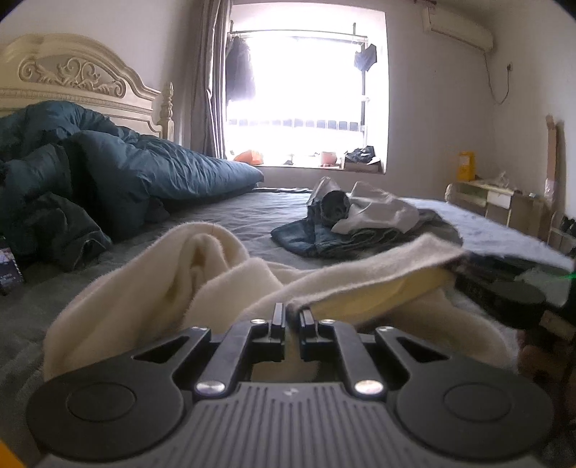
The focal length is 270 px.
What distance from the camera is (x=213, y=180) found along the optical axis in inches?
40.39

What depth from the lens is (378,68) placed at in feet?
6.760

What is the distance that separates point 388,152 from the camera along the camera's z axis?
6.905 ft

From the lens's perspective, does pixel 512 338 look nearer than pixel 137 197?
Yes

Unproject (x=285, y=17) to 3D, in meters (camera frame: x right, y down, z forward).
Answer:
(-0.035, -2.297, 1.965)

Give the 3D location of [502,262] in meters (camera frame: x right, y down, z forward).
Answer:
(0.217, 0.015, 0.210)

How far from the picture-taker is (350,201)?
0.643 m

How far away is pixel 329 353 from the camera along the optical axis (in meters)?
0.098

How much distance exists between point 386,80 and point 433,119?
539 millimetres

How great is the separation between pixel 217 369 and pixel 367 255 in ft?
1.563

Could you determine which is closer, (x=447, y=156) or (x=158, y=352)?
(x=158, y=352)

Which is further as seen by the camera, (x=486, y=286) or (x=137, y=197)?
(x=137, y=197)

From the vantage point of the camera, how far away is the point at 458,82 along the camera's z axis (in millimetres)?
1805

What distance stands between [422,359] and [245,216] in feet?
2.787

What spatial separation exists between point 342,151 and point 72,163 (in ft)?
8.411

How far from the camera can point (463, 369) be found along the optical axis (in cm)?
6.2

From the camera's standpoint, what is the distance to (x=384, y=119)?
208.6 centimetres
